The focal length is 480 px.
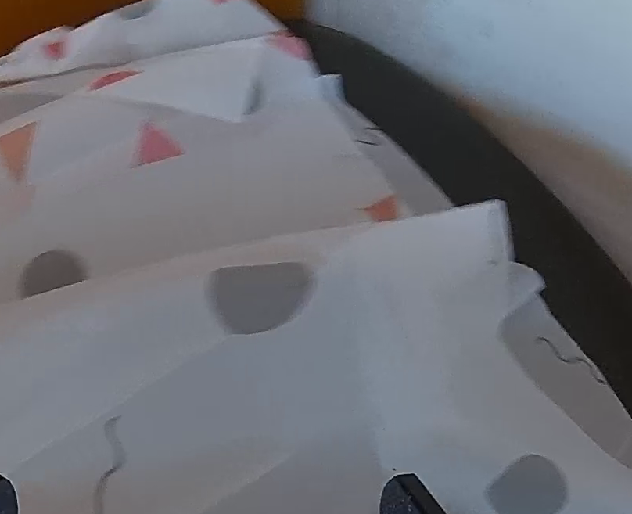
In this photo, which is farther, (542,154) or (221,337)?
(542,154)

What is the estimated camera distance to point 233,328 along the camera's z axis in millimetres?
139

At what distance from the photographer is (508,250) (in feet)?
0.633

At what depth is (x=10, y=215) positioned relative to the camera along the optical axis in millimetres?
196

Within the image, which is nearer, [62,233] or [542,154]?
[62,233]

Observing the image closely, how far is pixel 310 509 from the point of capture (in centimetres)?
14.7

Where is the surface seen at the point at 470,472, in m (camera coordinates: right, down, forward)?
(0.053, 0.065, 0.138)

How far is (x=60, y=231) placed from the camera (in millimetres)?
199

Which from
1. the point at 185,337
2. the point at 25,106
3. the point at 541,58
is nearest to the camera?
the point at 185,337

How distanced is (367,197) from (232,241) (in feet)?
0.244

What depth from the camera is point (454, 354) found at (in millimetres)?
151

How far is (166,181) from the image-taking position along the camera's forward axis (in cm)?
22.0

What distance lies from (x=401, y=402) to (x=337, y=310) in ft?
0.112

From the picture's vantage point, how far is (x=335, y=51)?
348mm

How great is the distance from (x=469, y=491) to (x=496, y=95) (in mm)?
269

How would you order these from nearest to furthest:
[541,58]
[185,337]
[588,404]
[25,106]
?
[185,337] → [588,404] → [25,106] → [541,58]

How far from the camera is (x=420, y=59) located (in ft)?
1.173

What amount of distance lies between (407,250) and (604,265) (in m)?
0.182

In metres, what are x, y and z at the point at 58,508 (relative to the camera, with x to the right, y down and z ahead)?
(-0.084, 0.084, 0.129)

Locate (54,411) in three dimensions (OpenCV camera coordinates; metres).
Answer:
(-0.085, 0.050, 0.135)

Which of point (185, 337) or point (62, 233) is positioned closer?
point (185, 337)

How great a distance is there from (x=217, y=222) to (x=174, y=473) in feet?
0.375

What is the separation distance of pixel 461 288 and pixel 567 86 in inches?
7.62
